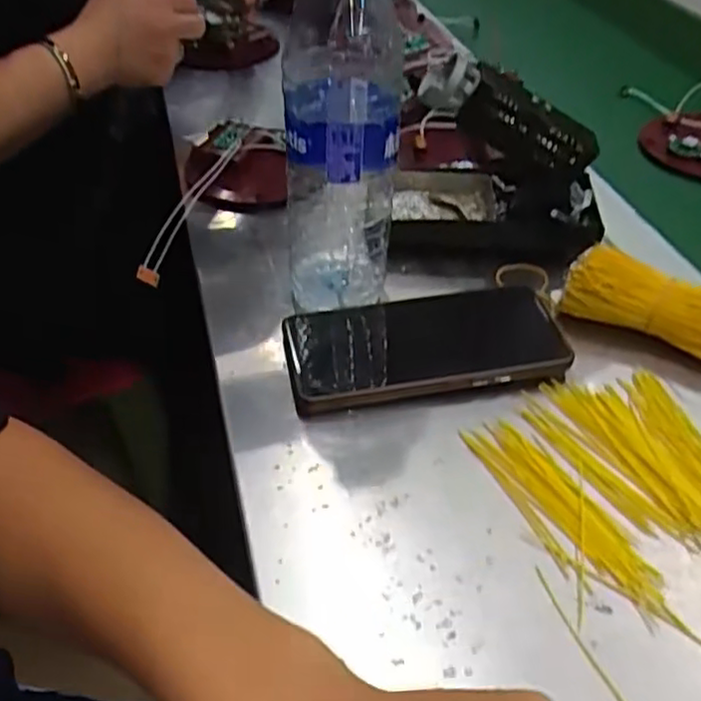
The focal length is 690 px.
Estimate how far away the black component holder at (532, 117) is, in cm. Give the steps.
Edge pixels: (476, 66), (599, 153)
True size: about 9.7 cm
Apparent size = sqrt((599 - 476)^2 + (153 - 66)^2) = 151 px
Distance = focal length * true size / apparent size = 690 * 9.7 / 151 = 44.3 cm
